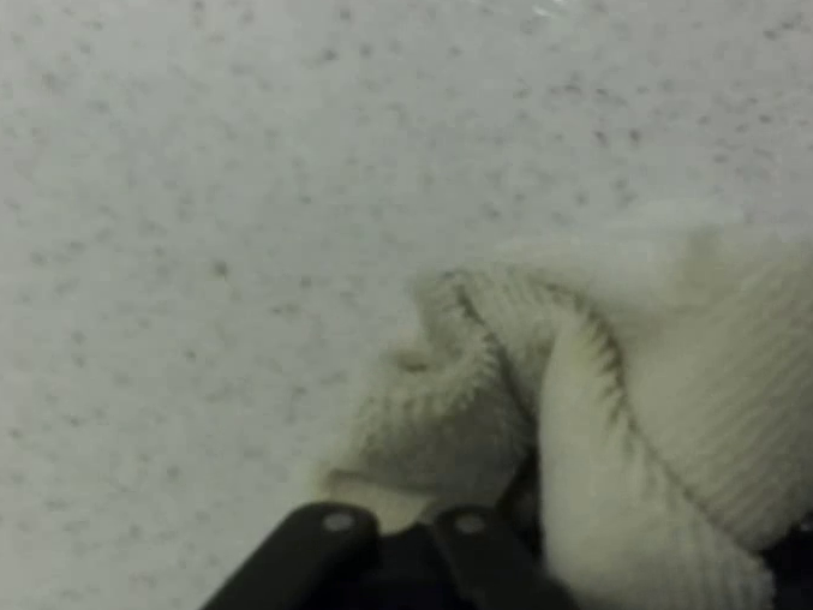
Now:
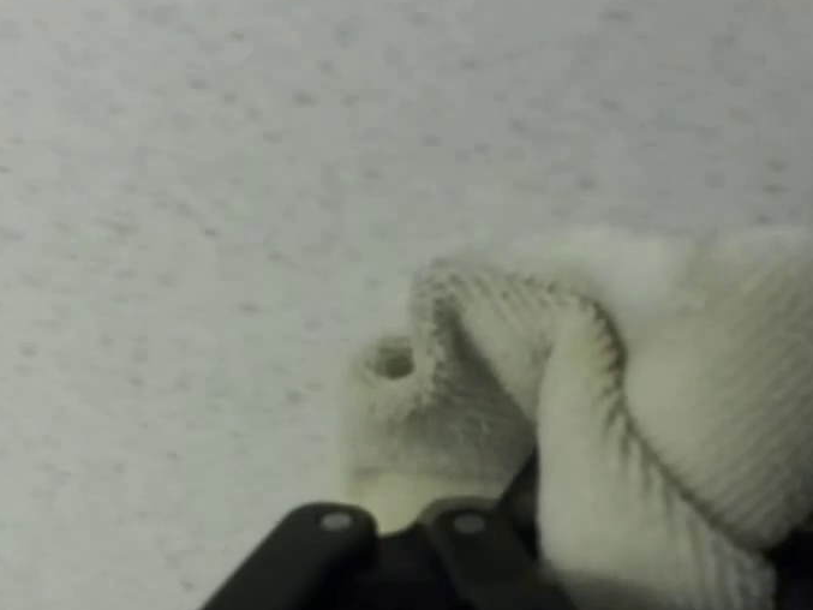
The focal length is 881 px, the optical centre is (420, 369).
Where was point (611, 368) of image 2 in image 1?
moved
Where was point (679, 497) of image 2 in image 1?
moved
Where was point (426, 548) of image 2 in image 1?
on the gripper
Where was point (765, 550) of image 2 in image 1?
on the gripper
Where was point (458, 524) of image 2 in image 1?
on the gripper
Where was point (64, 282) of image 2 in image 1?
out of view
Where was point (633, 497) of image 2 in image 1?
moved
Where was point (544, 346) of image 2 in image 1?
moved
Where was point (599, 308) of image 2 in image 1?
moved
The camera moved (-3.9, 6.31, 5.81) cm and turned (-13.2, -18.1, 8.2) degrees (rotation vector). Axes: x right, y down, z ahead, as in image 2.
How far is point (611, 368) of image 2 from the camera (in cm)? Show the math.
Same point in image 1: it moved, so can't triangulate
Estimated depth ≈ 13.5 cm
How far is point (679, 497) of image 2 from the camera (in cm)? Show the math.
Same point in image 1: it moved, so can't triangulate
Estimated depth ≈ 12.1 cm
